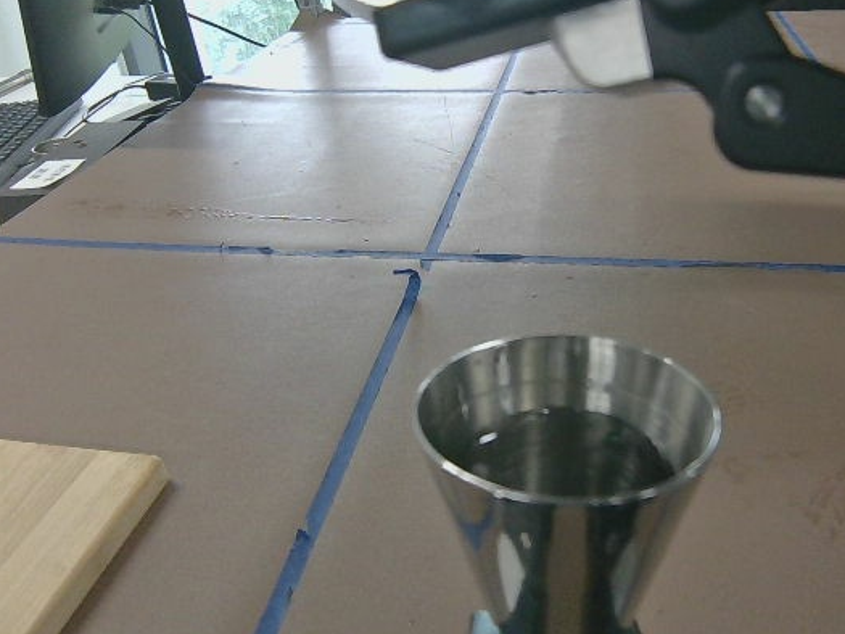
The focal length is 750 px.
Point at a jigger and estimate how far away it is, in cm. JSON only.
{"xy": [568, 443], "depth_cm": 17.8}
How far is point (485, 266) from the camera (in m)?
0.573
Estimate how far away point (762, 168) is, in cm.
9.4
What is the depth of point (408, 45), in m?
0.108
